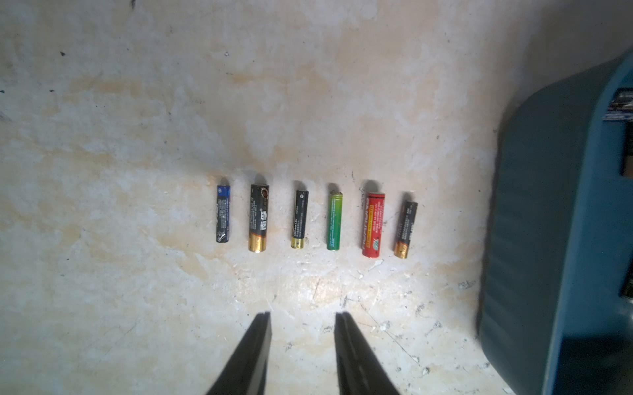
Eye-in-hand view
How far away from the fingertips is the slim battery at 302,194? No need to be exact. Spell it out.
nine centimetres
How far is the dark battery at 258,224 laterally from where the fingertips are? No need to be exact. Spell it out.
left by four centimetres
Need depth of the dark battery at 258,224 from the camera. No need to be exact. Spell it out.
seventeen centimetres
